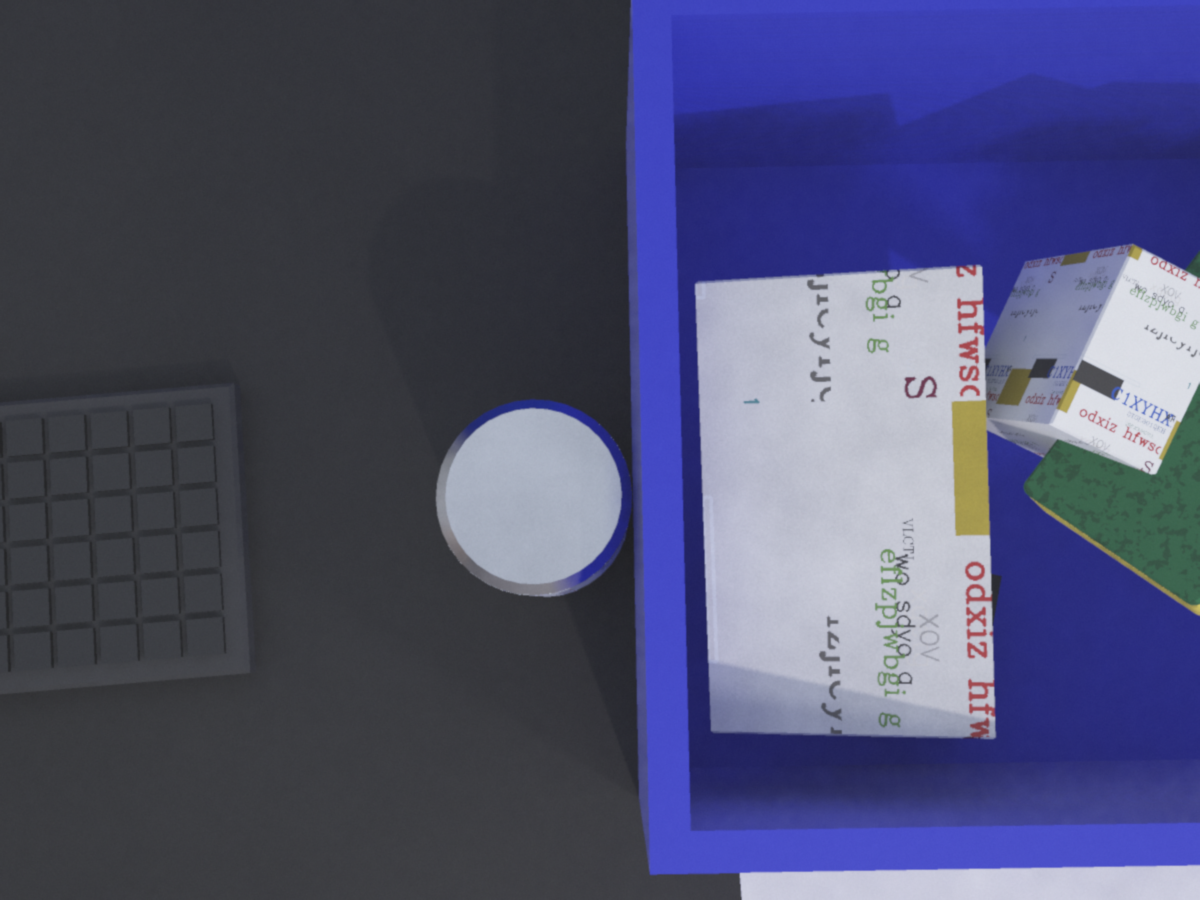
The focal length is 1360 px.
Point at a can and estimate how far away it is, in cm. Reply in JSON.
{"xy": [535, 498], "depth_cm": 51.0}
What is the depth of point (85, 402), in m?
0.61
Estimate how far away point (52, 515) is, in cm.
60.4
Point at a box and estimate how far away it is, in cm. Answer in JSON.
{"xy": [847, 504], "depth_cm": 47.9}
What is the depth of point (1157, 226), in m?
0.63
